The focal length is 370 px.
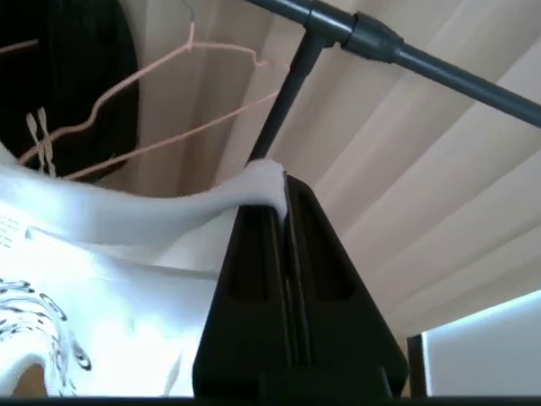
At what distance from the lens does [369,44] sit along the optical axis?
30.6 cm

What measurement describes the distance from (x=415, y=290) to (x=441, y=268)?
0.18 metres

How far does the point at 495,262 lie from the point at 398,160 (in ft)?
1.70

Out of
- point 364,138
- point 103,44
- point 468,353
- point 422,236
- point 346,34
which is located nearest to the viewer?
point 346,34

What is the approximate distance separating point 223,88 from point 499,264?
929 millimetres

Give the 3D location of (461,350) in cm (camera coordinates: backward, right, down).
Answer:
(-137.5, 70.1, 54.1)

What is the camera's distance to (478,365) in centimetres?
129.2

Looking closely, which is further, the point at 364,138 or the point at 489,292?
the point at 489,292

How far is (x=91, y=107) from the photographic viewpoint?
2.053 feet

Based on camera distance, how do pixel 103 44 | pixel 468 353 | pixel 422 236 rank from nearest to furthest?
pixel 103 44
pixel 422 236
pixel 468 353

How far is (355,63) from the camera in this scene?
0.65 metres

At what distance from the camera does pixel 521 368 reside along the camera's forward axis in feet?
3.77

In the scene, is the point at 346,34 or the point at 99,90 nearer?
the point at 346,34

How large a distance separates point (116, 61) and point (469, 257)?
3.429ft

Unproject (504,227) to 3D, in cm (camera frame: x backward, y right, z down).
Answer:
(-95.7, 59.3, 6.1)

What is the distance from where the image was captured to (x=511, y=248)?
1.02 meters

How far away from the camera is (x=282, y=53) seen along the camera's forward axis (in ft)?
2.15

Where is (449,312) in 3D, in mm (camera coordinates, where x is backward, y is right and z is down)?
(-1391, 663, 409)

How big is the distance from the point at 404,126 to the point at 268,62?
0.30m

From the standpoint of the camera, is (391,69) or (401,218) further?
(401,218)

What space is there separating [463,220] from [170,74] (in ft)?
2.59

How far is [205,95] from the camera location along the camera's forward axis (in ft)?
2.49

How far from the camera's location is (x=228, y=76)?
0.71 m
